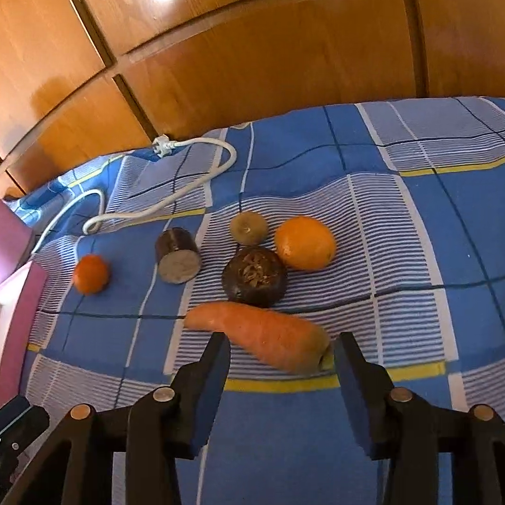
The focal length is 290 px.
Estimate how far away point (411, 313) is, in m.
0.147
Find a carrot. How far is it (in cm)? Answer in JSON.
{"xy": [283, 341], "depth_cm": 13.4}
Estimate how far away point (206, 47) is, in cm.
27.3
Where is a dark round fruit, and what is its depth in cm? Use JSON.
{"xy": [255, 278], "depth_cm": 17.0}
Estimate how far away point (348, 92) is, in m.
0.319
